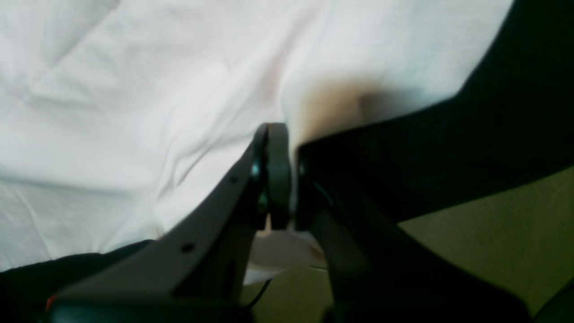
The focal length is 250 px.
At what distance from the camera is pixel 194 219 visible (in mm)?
68

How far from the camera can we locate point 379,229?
0.07 metres

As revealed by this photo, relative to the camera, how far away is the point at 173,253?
0.06m

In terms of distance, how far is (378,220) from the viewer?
0.225 feet

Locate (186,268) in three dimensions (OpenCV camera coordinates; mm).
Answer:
(-21, 22, 52)

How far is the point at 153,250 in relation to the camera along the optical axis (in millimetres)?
57

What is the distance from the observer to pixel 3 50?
13.6 cm

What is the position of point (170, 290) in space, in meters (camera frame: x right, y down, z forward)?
(-0.022, 0.024, 0.046)

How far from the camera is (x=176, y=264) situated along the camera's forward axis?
0.05 m

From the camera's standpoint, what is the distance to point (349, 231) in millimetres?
65

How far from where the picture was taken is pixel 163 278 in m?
0.05

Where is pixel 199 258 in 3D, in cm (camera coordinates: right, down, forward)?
(-2.0, 2.2, 5.5)
